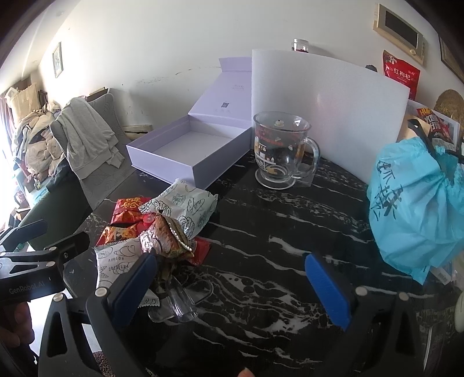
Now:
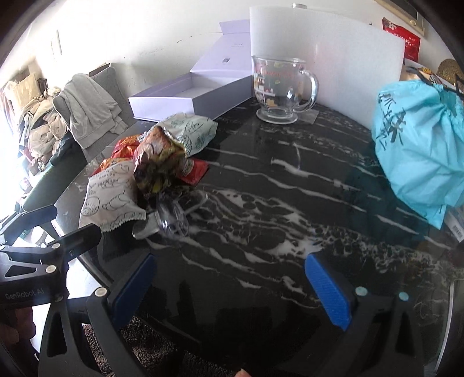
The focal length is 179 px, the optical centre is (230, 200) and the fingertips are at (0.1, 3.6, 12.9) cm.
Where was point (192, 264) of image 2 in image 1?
[202, 339]
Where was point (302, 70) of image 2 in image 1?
[305, 138]
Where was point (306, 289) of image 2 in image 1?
[292, 355]
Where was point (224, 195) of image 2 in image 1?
[226, 278]
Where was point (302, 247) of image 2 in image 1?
[292, 324]
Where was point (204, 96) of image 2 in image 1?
[203, 162]
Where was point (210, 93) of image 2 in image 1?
[209, 158]
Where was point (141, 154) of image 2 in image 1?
[149, 246]
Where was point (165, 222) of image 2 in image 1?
[177, 309]
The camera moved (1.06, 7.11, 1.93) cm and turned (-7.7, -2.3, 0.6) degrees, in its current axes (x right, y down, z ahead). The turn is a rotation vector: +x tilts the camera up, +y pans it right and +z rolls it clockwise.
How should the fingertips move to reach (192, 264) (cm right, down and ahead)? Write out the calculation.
Match in image 1: (202, 339)
Lens distortion: too large to triangulate
Estimated depth: about 14.5 cm
Right of the camera: about -3.2 cm
Down from the camera: about 5.5 cm
From the fingertips = (right, down, depth) - fingertips = (-3.2, 5.5, 14.5) - (0.1, 3.6, 12.9) = (-3.3, 1.9, 1.6) cm
Would closing now pinch that exact spot? no
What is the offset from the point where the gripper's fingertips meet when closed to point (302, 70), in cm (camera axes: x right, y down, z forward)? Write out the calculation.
Match in image 1: (305, 138)
Lens distortion: too large to triangulate
Estimated depth: about 20.2 cm
Right of the camera: about 11.0 cm
Down from the camera: about -19.9 cm
From the fingertips = (right, down, depth) - fingertips = (11.0, -19.9, 20.2) - (0.1, 3.6, 12.9) = (10.9, -23.5, 7.3) cm
Would closing now pinch that exact spot? no
